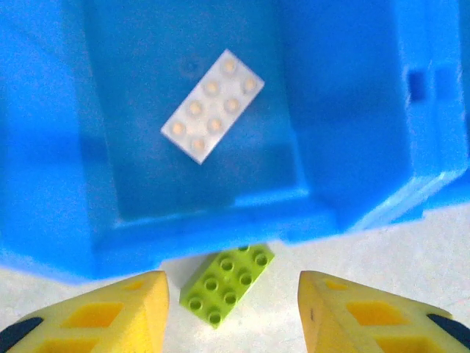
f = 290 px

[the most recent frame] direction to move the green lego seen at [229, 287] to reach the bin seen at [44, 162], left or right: left
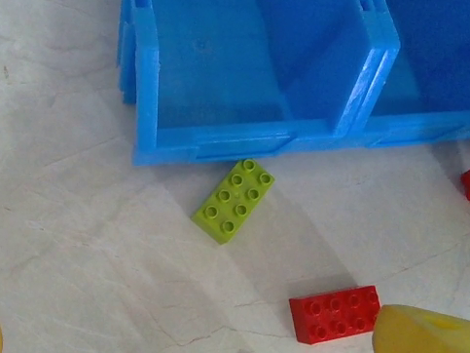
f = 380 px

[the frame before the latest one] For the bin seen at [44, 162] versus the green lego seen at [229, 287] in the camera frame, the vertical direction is up.
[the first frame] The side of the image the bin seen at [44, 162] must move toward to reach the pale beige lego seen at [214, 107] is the right.
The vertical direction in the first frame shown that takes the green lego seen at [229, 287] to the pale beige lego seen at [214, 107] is up.
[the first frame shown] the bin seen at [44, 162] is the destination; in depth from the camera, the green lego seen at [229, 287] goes closer
